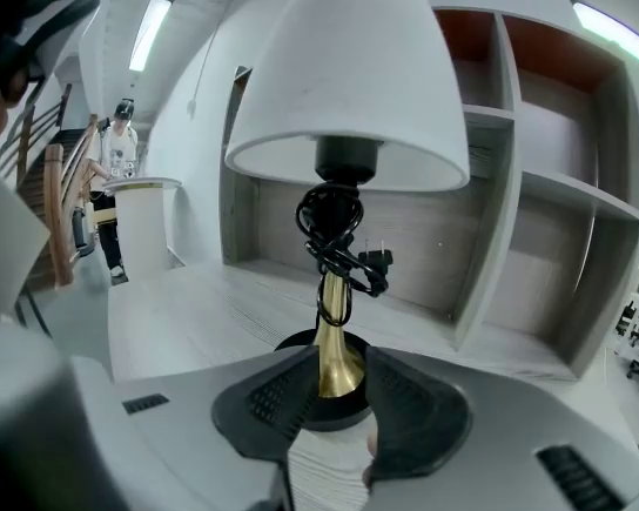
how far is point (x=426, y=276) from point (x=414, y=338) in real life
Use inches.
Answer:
Approximately 5.3 in
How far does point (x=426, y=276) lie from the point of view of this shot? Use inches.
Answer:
Approximately 12.2 in
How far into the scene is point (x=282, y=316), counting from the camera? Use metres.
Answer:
Approximately 0.286 m
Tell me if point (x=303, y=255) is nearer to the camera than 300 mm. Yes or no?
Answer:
No
